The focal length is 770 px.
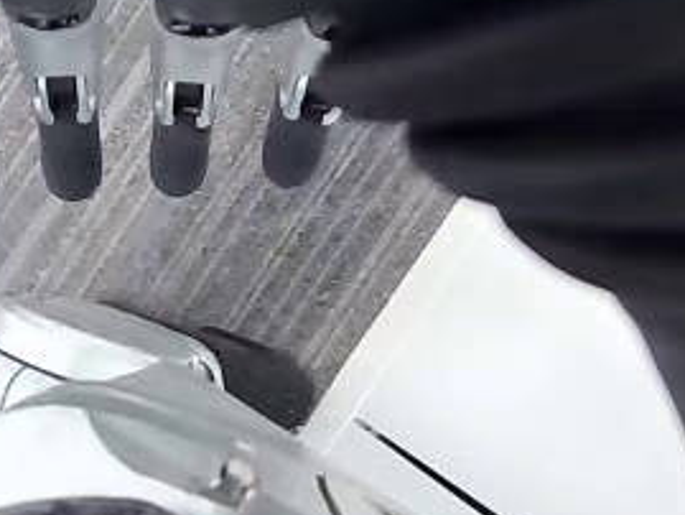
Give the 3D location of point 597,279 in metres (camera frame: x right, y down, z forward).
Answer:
(0.023, 0.002, 0.078)

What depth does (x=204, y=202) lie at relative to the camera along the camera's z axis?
59.8cm

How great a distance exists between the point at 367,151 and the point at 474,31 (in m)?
0.559

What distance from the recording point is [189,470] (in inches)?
4.50

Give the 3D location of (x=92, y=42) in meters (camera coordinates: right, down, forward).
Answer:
(-0.050, -0.043, 0.147)

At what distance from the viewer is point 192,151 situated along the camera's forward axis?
7.29 inches

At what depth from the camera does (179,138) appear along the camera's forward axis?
178 millimetres

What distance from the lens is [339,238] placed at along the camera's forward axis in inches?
24.37

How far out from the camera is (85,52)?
0.147 m

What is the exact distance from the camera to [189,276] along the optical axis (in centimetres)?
60.2

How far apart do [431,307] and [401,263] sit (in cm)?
8.0

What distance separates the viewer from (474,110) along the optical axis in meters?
0.069

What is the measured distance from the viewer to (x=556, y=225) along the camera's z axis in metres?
0.075

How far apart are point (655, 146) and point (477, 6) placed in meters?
0.017

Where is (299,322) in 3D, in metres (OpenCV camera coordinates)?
(-0.035, 0.051, 0.618)

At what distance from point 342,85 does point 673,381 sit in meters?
0.042
